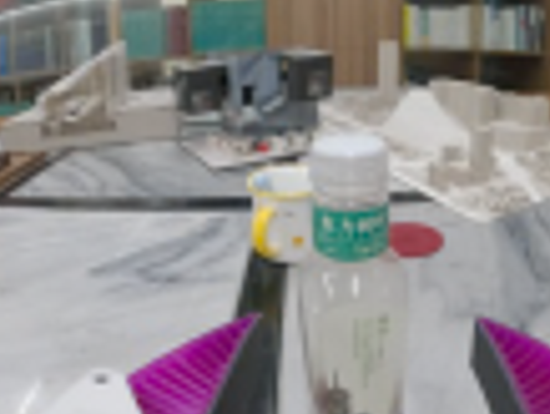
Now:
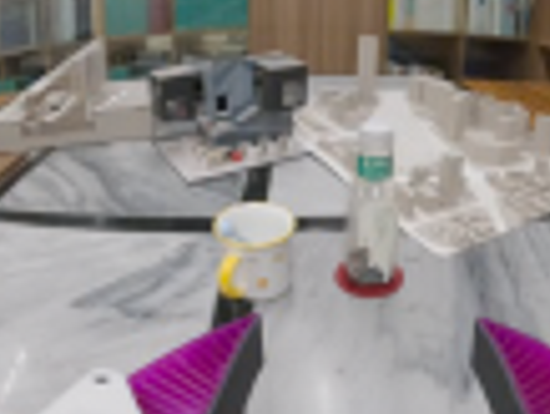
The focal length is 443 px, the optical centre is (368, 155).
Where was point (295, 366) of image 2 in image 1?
[335, 319]
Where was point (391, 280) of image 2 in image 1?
[429, 243]
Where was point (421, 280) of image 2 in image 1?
[461, 241]
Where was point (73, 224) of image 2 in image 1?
[93, 206]
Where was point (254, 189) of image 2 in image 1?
hidden
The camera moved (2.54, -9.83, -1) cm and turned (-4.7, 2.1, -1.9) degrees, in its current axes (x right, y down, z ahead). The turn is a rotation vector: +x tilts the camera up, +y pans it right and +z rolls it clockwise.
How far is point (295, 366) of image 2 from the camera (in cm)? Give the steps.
In image 1: (335, 319)
Lens distortion: too large to triangulate
Depth by eye ≈ 42.1 cm
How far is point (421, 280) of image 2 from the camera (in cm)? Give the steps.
In image 1: (461, 241)
Lens distortion: small
Without the rotation = (461, 241) rotated by (4.7, -2.1, 1.9) degrees = (441, 206)
Shift in y = 206 - 280 = -74 px
Pixels from centre = 206 - 155 = 51 px
Depth = (focal length × move down - pixels from centre × move ahead) / shift = (443 × (-9.83) - 51 × (-1)) / (-74) = (-4354.69 - (-51)) / (-74) = -4303.69 / (-74) = 58.2 cm
